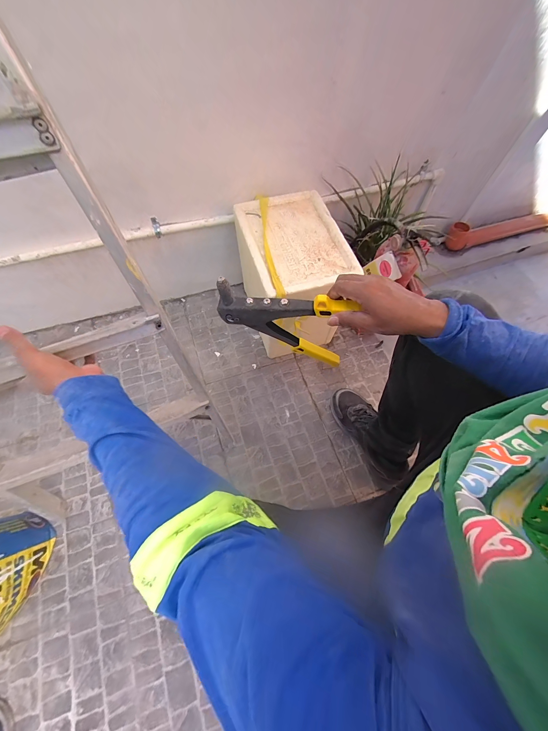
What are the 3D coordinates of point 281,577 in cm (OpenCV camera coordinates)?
(0.5, 13.7, 17.9)

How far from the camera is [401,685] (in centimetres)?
12.0

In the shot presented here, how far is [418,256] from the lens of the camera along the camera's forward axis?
64.1cm

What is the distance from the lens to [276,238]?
678 millimetres

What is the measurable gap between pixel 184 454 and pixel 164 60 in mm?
680

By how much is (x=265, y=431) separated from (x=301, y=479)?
16.7cm

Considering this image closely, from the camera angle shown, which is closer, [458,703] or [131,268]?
[458,703]

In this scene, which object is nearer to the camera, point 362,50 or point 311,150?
point 362,50

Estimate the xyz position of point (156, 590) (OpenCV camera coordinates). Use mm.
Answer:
(-91, 175, 216)

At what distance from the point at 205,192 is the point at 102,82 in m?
0.268

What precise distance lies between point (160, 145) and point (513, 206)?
136.3cm

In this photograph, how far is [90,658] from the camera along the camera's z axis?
1.993 feet

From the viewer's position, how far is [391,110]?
0.660 m

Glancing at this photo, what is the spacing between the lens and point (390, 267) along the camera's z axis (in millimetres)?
678

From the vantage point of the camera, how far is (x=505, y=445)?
18.2cm

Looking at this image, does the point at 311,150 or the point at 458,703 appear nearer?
the point at 458,703

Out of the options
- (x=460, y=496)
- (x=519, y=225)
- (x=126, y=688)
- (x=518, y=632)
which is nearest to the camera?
(x=518, y=632)

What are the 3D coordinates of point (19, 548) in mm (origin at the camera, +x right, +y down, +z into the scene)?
(-545, 391, 594)

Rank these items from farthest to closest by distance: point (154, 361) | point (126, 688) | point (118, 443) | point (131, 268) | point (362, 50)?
point (154, 361) → point (126, 688) → point (362, 50) → point (131, 268) → point (118, 443)

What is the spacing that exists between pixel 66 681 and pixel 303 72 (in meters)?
1.308

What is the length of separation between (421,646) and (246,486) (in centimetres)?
66.7

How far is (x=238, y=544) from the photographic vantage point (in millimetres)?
209

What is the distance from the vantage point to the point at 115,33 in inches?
18.02
